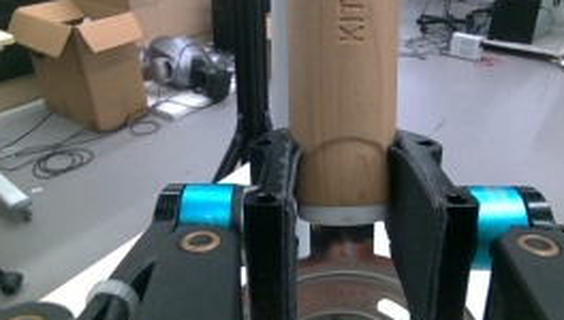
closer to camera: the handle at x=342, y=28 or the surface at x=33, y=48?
Should be the handle at x=342, y=28.

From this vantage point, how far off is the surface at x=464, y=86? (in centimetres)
Approximately 275.1 centimetres.

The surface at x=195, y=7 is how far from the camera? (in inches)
Somewhere near 123.8 inches.

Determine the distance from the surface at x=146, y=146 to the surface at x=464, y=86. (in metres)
Looks like 1.872 metres.

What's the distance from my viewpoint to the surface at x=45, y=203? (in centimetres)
171.4 centimetres, roughly.

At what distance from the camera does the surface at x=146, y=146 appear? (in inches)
Close to 82.0 inches.

